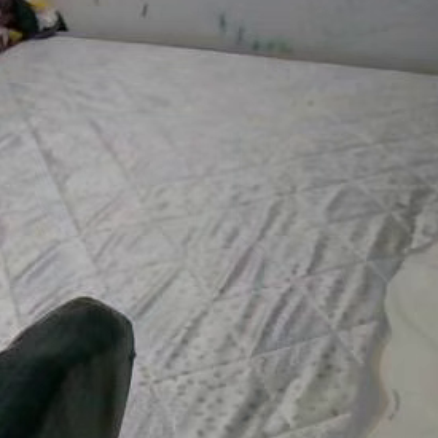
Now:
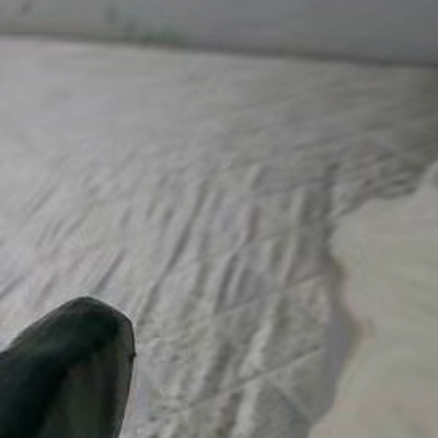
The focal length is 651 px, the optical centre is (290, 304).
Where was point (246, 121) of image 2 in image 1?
[337, 138]
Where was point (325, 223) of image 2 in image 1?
[399, 259]
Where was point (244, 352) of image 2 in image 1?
[276, 402]
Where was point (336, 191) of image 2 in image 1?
[419, 222]
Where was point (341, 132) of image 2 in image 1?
out of view
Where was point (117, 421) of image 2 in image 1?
on the gripper
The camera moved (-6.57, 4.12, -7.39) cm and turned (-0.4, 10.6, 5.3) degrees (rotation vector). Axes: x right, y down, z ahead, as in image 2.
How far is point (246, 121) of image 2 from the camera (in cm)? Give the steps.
Match in image 1: (337, 138)
Lens distortion: small
With the camera's turn undone = (337, 138) rotated by (0.4, -10.6, -5.3) degrees = (200, 134)
Disparity in x = 200 − 246 = -46 px
Pixels from centre = 200 − 290 = -90 px
Depth = (focal length × move right − pixels from centre × move ahead) ÷ disparity = (651 × (-6.57) − (-90) × (-7.39)) ÷ (-46) = (-4277.07 − 665.1) ÷ (-46) = -4942.17 ÷ (-46) = 107.4 cm
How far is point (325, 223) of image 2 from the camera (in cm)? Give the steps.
Match in image 1: (399, 259)
Lens distortion: small
With the camera's turn undone = (399, 259) rotated by (0.4, -10.6, -5.3) degrees = (273, 251)
Disparity in x = 273 − 325 = -52 px
Pixels from centre = 273 − 290 = -17 px
Depth = (focal length × move right − pixels from centre × move ahead) ÷ disparity = (651 × (-6.57) − (-17) × (-7.39)) ÷ (-52) = (-4277.07 − 125.63) ÷ (-52) = -4402.7 ÷ (-52) = 84.7 cm
